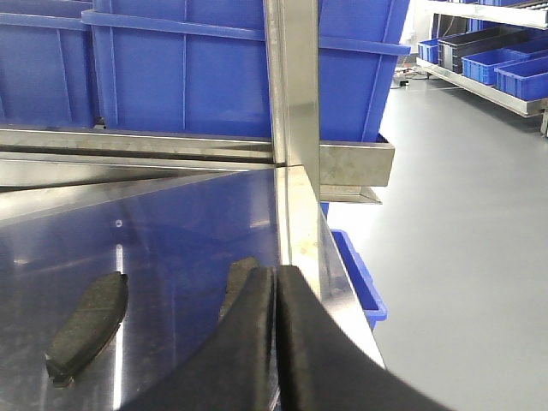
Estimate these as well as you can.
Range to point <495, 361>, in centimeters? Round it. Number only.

135

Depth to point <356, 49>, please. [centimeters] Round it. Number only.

66

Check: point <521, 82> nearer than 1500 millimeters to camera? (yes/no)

No.

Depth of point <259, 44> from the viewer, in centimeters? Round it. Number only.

64

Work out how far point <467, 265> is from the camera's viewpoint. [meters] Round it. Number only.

1.79

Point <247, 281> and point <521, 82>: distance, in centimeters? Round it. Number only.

338

